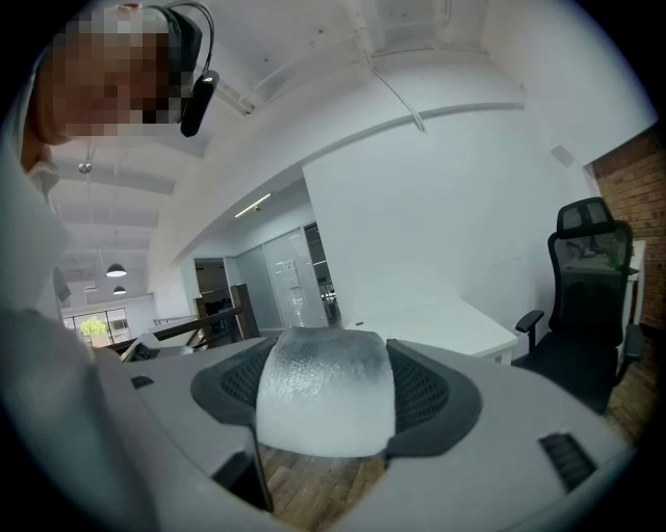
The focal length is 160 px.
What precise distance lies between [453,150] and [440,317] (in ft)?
4.02

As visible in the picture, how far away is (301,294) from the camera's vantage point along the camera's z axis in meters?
4.21

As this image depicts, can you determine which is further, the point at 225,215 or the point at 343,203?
the point at 225,215

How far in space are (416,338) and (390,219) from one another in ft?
2.66

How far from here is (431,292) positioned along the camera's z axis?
1013 millimetres

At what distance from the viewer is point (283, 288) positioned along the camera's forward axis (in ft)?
14.42

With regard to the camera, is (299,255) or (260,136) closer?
(260,136)

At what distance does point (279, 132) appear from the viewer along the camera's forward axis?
1.37 m

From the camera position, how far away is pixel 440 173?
36.61 inches

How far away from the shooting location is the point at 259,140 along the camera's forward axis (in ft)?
4.86

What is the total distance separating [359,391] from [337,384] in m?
0.01

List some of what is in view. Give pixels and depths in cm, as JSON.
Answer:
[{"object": "block", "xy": [325, 390], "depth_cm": 6.5}]

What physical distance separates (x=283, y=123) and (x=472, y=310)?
2.35 meters

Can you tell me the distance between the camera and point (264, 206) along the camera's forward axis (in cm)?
420.6

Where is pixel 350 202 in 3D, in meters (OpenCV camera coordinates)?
(0.139, -0.492, 1.199)

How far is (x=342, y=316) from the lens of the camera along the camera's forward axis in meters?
1.27

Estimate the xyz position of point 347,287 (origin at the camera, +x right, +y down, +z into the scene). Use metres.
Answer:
(0.115, 0.191, 1.246)

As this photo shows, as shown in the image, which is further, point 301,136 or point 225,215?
point 225,215
